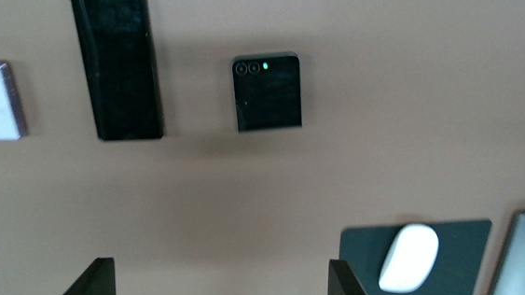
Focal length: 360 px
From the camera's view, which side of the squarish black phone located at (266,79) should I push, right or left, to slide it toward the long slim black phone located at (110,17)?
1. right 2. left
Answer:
1. right
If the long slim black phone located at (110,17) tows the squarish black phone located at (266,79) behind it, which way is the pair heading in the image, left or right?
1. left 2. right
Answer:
1. left
